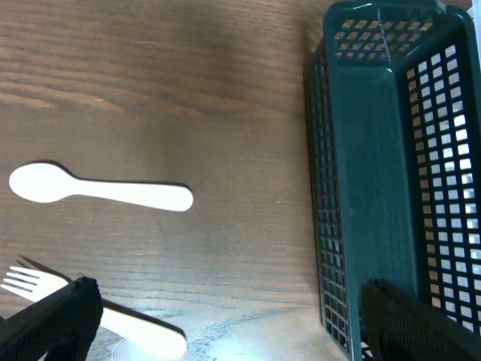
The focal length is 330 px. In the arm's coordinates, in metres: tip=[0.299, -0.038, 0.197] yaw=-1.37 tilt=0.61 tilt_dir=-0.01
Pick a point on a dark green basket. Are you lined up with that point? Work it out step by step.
Dark green basket: at (409, 224)
Where the gripper would land if lowered straight down: (193, 247)
Gap right in the image ~ 0.214 m
Gap up in the image ~ 0.024 m
Image right, in the arm's axes = (cos(yaw), sin(yaw)) = (cos(-1.37), sin(-1.37)) = (0.199, -0.980)
Image up, in the arm's axes = (-sin(yaw), cos(yaw)) = (0.980, 0.199)
Move = gap right * image right + gap up * image up = 0.214 * (0.199, -0.980) + 0.024 * (0.980, 0.199) = (0.066, -0.205) m
Target = tip + move = (0.299, -0.038) + (0.066, -0.205) = (0.365, -0.243) m
Length of the move = sqrt(0.066**2 + (-0.205)**2) = 0.215 m
Lined up (within 0.02 m)? 0.215 >= 0.02, so no
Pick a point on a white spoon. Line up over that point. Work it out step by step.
White spoon: at (41, 184)
Where the gripper would land if lowered straight down: (193, 247)
Gap right in the image ~ -0.136 m
Gap up in the image ~ 0.055 m
Image right, in the arm's axes = (cos(yaw), sin(yaw)) = (cos(-1.37), sin(-1.37)) = (0.199, -0.980)
Image up, in the arm's axes = (-sin(yaw), cos(yaw)) = (0.980, 0.199)
Move = gap right * image right + gap up * image up = -0.136 * (0.199, -0.980) + 0.055 * (0.980, 0.199) = (0.027, 0.144) m
Target = tip + move = (0.299, -0.038) + (0.027, 0.144) = (0.326, 0.106) m
Length of the move = sqrt(0.027**2 + 0.144**2) = 0.147 m
Lined up before the move (within 0.02 m)? 0.147 >= 0.02, so no
